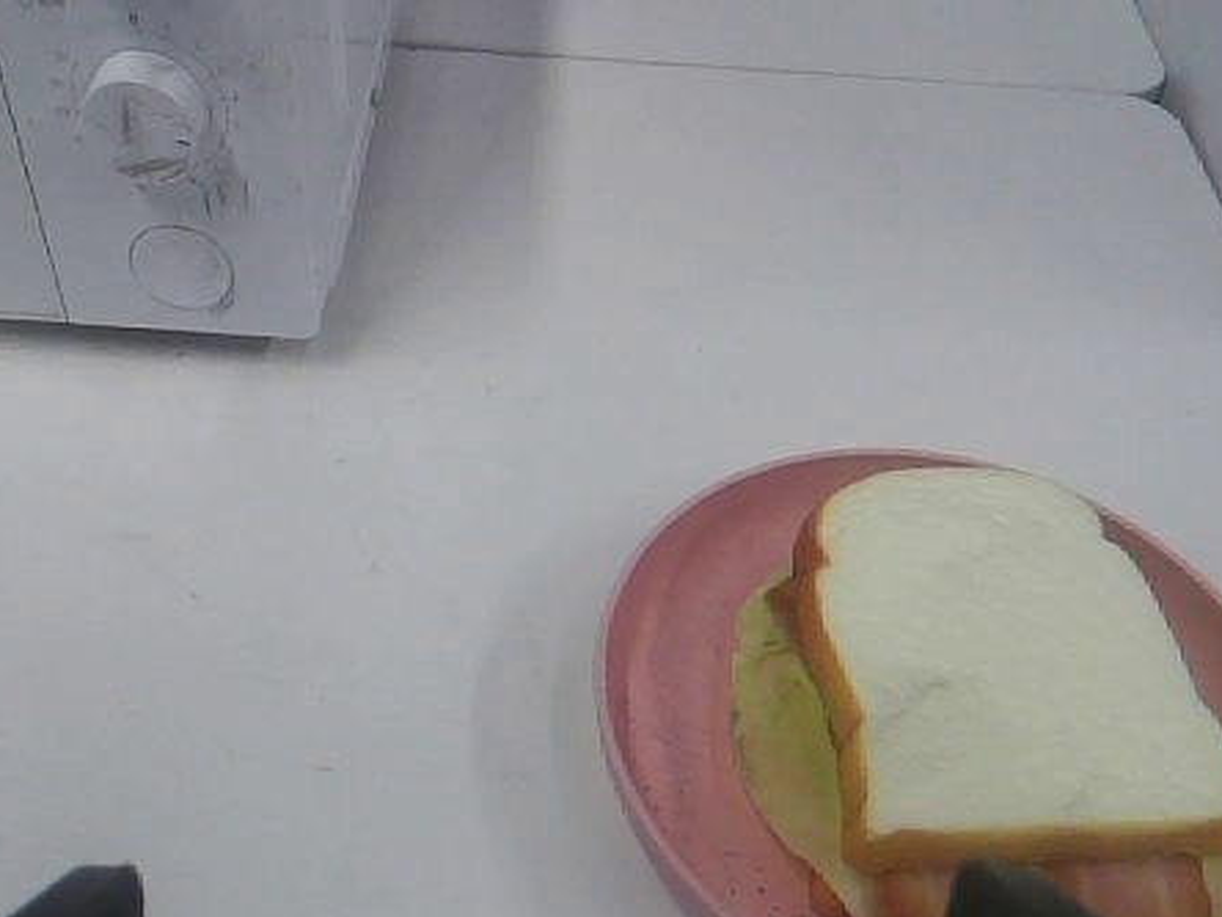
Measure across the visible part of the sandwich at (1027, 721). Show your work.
True span ≈ 12.8 cm
Edge pixels: (790, 850), (1175, 641)
Apparent span = sqrt((1175 - 790)^2 + (850 - 641)^2) = 438 px
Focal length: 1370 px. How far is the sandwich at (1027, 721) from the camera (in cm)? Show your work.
Distance from the camera = focal length * true span / apparent span = 1370 * 12.8 / 438 = 40.0 cm
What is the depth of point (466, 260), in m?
0.574
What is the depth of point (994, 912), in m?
0.108
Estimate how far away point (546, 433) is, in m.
0.512
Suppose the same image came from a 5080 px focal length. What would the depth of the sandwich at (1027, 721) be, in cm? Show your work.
Distance from the camera = focal length * true span / apparent span = 5080 * 12.8 / 438 = 148.5 cm
